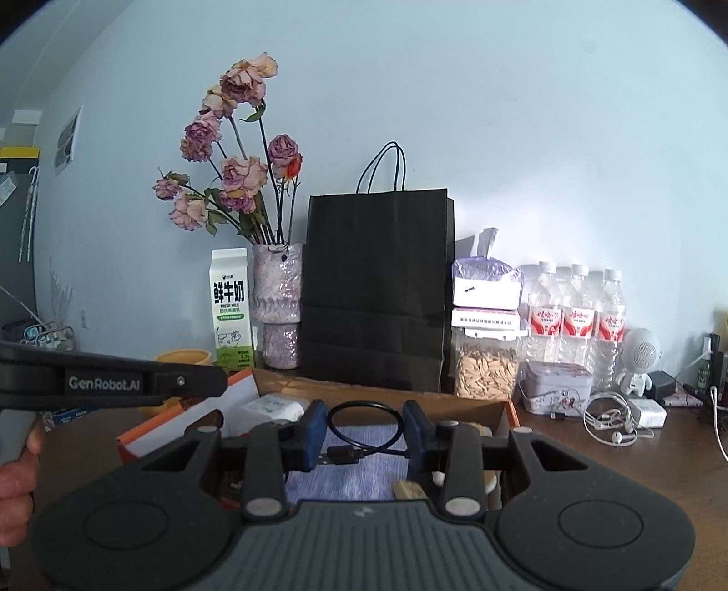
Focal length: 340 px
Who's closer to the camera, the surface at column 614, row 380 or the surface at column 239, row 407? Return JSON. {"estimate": "surface at column 239, row 407"}
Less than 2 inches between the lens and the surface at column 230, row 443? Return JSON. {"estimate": false}
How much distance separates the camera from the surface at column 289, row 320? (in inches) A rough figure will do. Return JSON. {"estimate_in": 24}
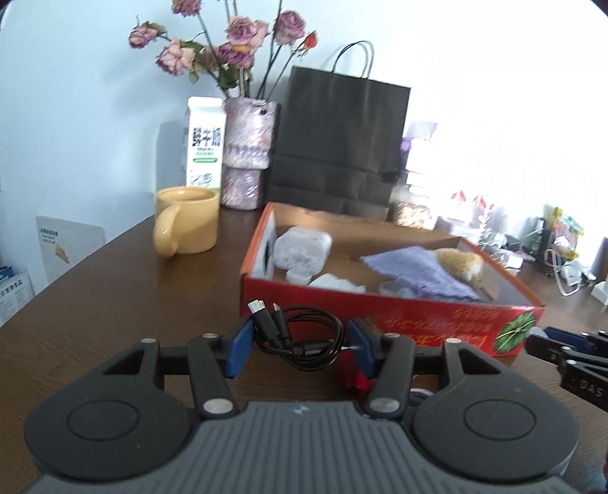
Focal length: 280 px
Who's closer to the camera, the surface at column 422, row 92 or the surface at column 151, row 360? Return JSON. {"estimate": "surface at column 151, row 360"}
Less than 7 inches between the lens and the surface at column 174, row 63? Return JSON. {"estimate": false}
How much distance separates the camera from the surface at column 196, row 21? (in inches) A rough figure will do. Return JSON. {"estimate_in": 20}
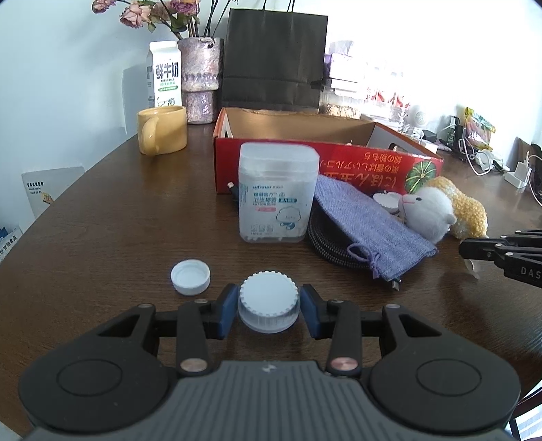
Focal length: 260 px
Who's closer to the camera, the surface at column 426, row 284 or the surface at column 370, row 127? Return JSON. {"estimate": "surface at column 426, row 284"}
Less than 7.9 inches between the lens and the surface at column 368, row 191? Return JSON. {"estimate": false}
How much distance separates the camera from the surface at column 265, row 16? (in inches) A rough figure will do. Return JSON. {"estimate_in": 20}
